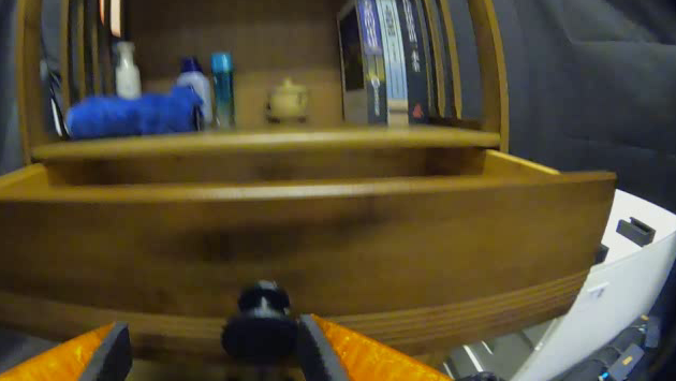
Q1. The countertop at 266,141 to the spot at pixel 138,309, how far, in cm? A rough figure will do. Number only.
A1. 22

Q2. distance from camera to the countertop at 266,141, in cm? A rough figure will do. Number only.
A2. 33

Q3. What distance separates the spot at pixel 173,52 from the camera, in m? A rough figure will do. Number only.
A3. 0.60

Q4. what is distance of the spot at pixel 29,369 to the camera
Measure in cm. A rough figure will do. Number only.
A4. 6

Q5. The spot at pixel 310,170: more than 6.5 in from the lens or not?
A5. yep

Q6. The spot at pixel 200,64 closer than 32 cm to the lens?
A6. nope

